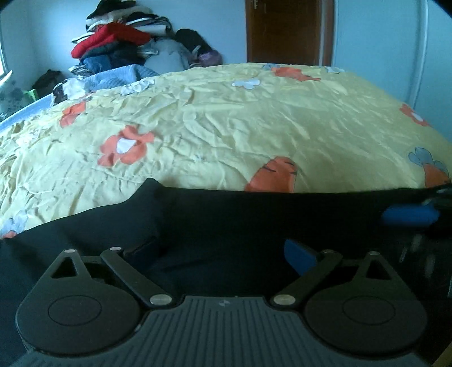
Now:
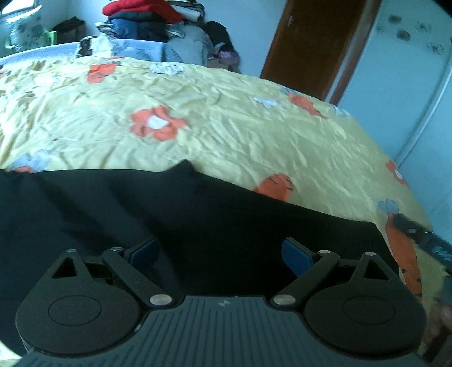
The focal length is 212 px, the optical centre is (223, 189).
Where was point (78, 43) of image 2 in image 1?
[52, 93]
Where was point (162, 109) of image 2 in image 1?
[130, 128]
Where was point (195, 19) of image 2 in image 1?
[164, 33]
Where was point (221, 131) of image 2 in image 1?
[197, 130]
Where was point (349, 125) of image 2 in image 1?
[346, 80]
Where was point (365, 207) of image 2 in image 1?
[395, 166]
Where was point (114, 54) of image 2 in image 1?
[89, 91]
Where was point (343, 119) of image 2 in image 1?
[339, 75]
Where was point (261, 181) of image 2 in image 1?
[253, 174]
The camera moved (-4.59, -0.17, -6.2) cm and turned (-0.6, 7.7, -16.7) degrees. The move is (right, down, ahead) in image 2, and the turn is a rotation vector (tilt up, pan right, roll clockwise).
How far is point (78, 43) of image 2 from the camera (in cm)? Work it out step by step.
Match in image 1: (52, 93)
Lens distortion: too large to triangulate
Depth ~ 59.2 cm
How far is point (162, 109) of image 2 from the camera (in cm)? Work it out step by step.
Match in image 1: (130, 128)
Lens distortion: too large to triangulate
Depth ~ 35.2 cm
